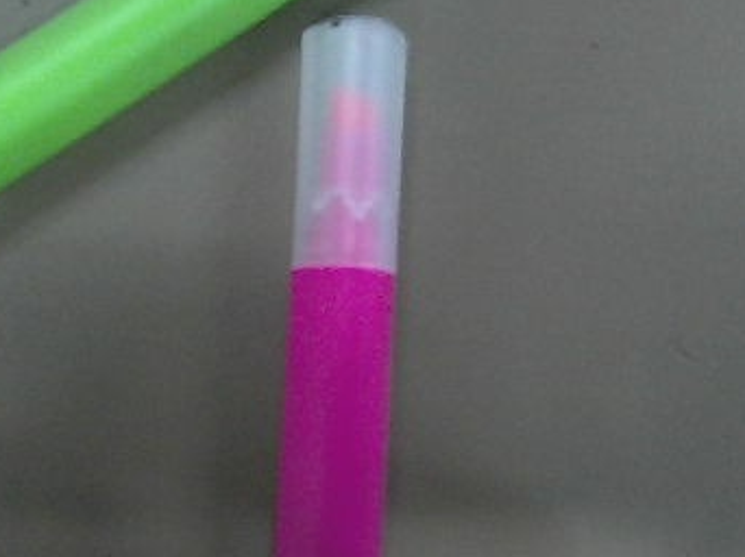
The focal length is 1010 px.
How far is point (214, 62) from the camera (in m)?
0.15
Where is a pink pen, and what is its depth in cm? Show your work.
Location: (332, 529)
Edges: (281, 433), (388, 438)
Span in pixels = sqrt((388 - 281)**2 + (438 - 433)**2) = 107 px
True span ~ 1.5 cm
Distance from the camera = focal length * true span / span in pixels = 1010 * 1.5 / 107 = 14.2 cm
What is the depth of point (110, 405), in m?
0.15
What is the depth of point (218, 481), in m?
0.15
